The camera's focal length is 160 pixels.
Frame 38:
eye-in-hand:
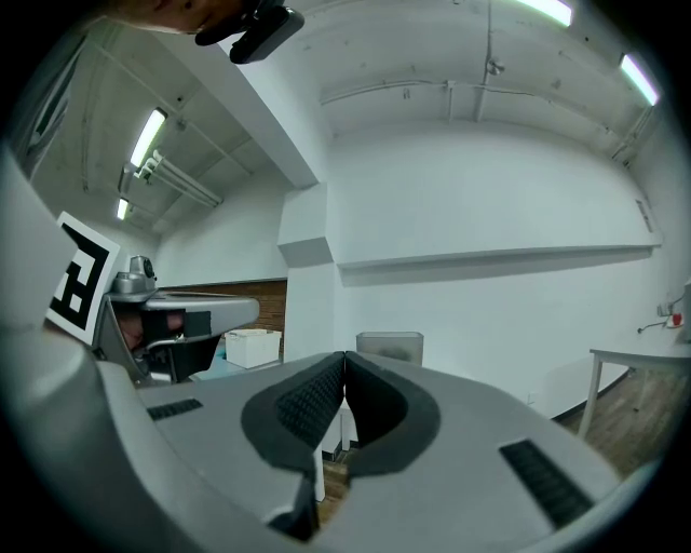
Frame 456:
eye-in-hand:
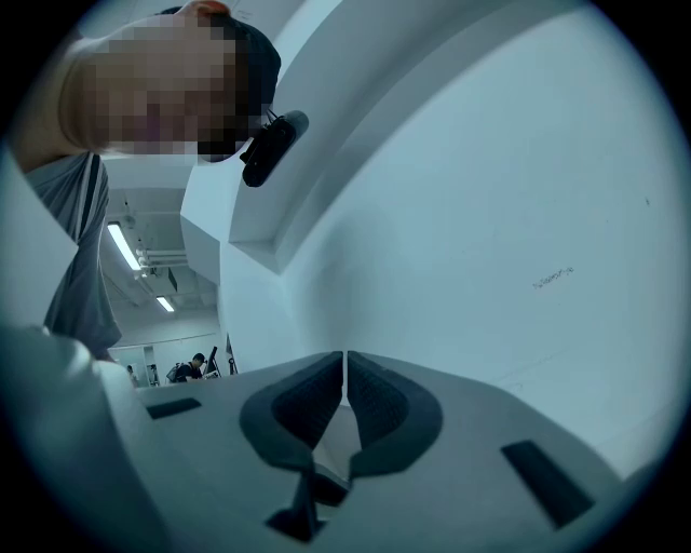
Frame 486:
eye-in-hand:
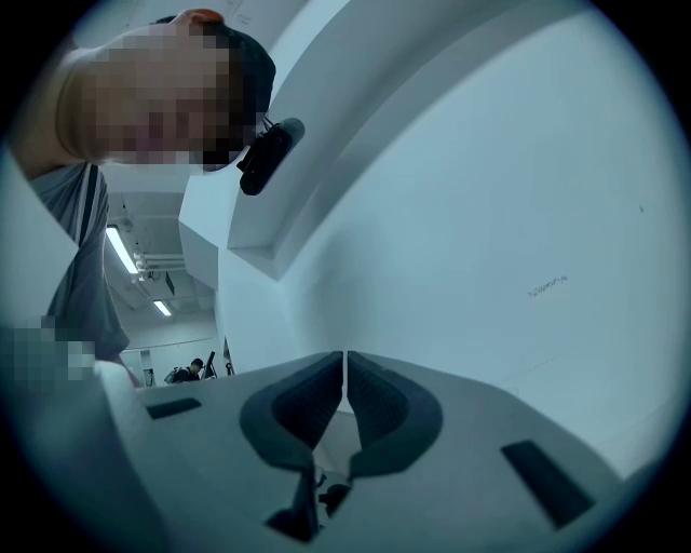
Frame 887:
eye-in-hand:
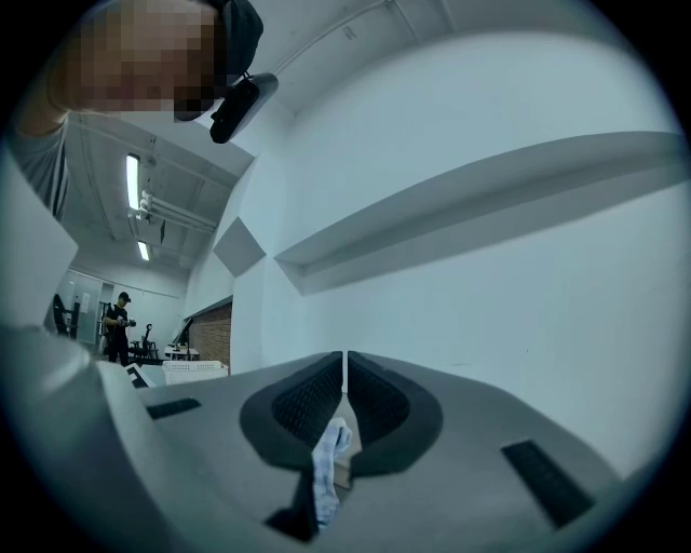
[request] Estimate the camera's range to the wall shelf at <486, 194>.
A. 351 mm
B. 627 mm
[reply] A
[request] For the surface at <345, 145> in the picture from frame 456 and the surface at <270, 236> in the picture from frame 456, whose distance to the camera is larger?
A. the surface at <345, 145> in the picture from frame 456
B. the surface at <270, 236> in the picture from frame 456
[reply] B
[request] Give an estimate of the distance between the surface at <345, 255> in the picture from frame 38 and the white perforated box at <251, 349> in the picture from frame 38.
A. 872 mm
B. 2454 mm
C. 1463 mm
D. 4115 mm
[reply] A
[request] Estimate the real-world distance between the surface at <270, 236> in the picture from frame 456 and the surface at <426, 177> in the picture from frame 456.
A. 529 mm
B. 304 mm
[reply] A
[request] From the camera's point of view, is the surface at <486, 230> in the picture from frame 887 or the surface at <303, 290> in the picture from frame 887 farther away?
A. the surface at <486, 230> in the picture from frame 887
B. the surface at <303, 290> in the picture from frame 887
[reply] B
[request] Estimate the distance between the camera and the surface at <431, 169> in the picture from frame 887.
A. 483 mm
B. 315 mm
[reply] B
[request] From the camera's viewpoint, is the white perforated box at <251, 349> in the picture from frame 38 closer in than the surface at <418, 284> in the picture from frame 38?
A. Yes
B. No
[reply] A
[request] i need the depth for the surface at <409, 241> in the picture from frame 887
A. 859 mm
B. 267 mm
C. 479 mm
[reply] C
